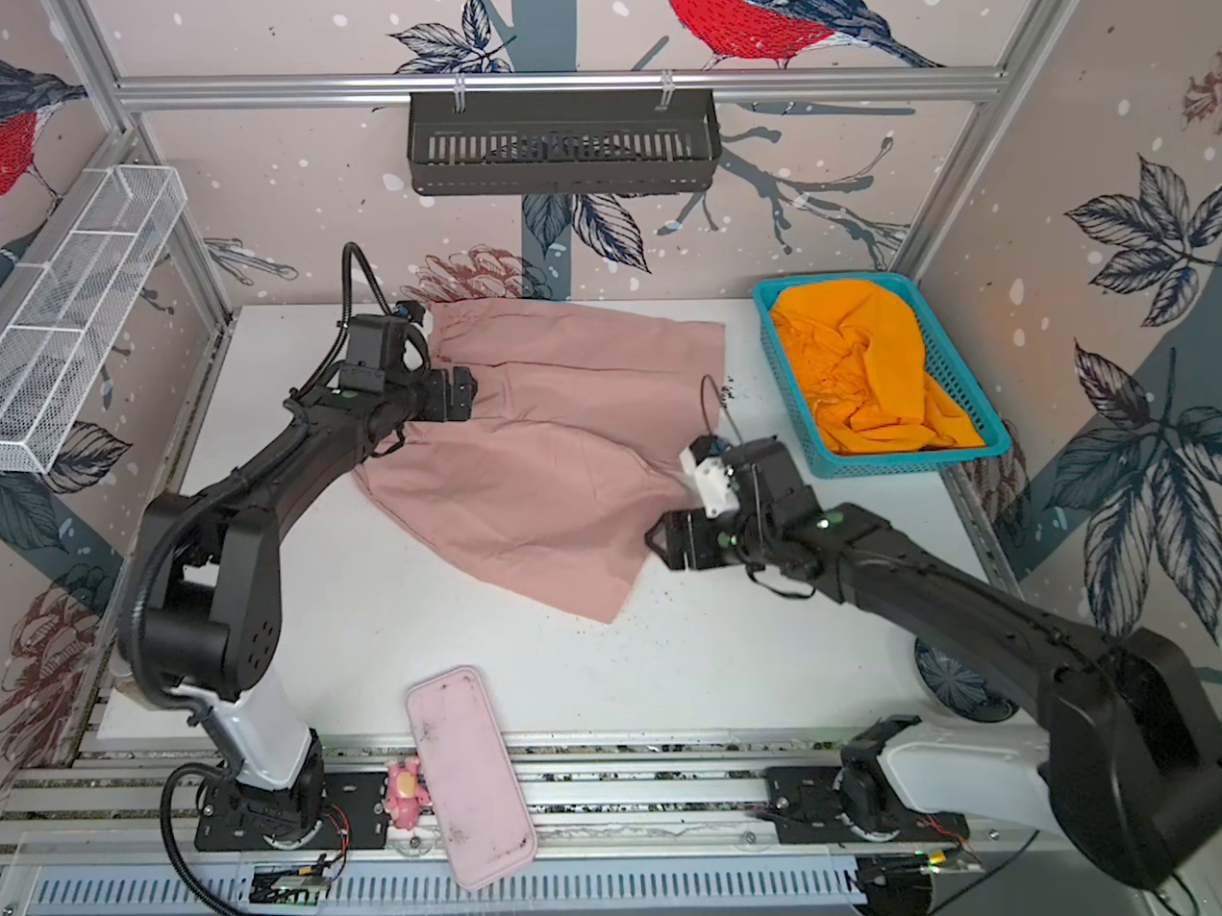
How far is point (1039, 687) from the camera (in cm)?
44.8
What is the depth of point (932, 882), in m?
0.707
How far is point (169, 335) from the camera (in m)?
1.144
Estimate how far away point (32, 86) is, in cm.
82.2
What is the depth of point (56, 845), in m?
0.737
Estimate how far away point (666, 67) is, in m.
0.931
